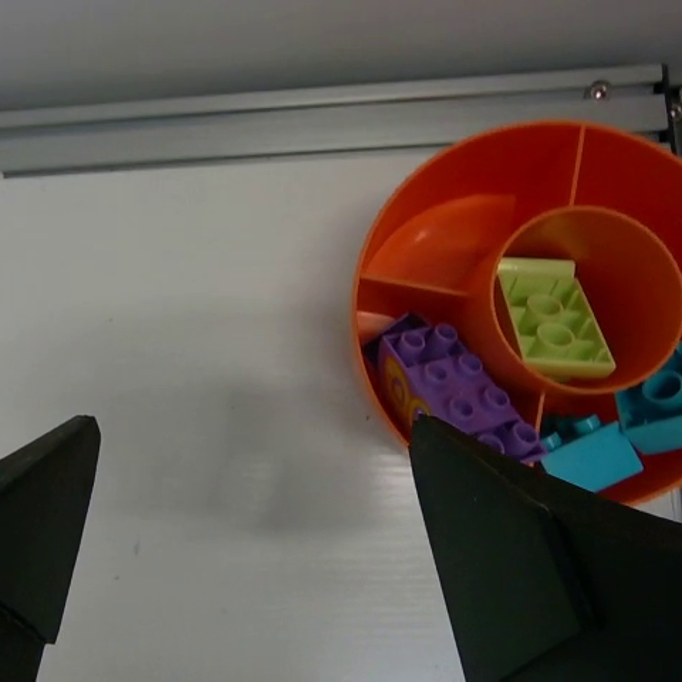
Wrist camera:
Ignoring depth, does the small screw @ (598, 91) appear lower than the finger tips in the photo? no
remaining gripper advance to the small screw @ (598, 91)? 24.6 cm
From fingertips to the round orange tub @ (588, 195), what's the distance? 18.9 cm
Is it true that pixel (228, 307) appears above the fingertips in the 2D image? yes
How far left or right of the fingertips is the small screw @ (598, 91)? right: 20.4 cm
